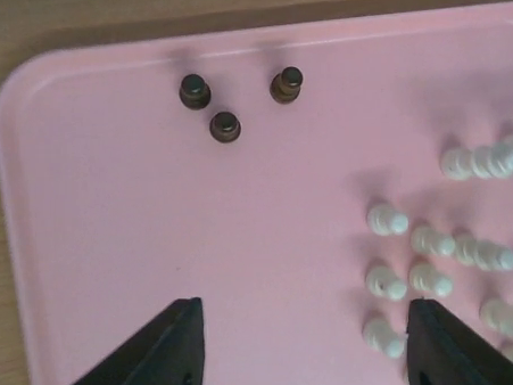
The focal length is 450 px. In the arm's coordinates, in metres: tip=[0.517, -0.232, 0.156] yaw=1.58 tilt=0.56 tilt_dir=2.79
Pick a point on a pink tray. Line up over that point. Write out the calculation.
Pink tray: at (104, 220)
Where the gripper would land: (250, 255)
Offset right in the image ≈ -0.071 m
Offset up in the image ≈ 0.018 m
Image right, in the arm's axes = (cos(yaw), sin(yaw)) = (cos(1.58), sin(1.58)) = (-0.009, 1.000)
Image up, in the arm's axes = (-sin(yaw), cos(yaw)) = (-1.000, -0.009)
Move = offset right × image right + offset up × image up = -0.071 × (-0.009, 1.000) + 0.018 × (-1.000, -0.009) = (-0.017, -0.071) m
Target = tip + move = (0.517, -0.232) + (-0.017, -0.071) = (0.500, -0.303) m
Length of the move = √((-0.017)² + (-0.071)²) = 0.073 m
Lined up already (within 0.02 m)? 0.073 ≥ 0.02, so no
